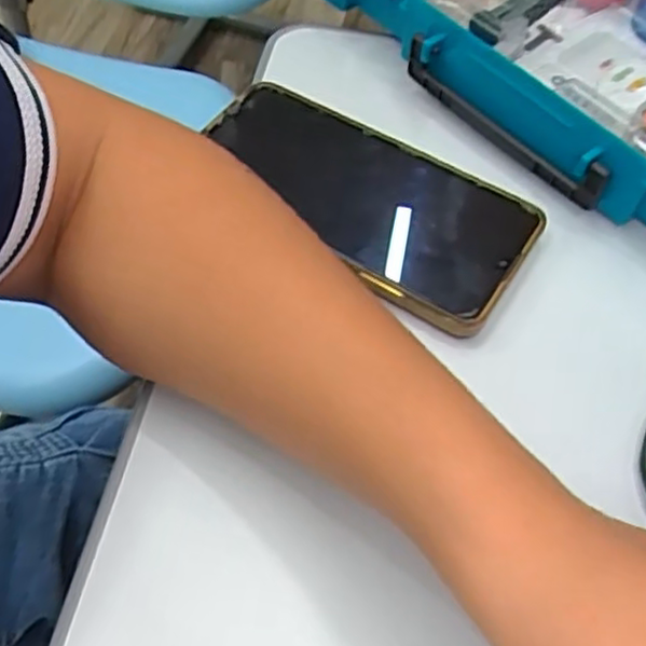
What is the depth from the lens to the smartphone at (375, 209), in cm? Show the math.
Edge pixels: (216, 117), (510, 283)
True size across the line of sight ≈ 15.3 cm
Apparent size = √((510 − 216)² + (283 − 117)²) = 338 px
Focal length ≈ 730 px
Depth = focal length × true size ÷ apparent size = 730 × 15.3 ÷ 338 = 33.0 cm
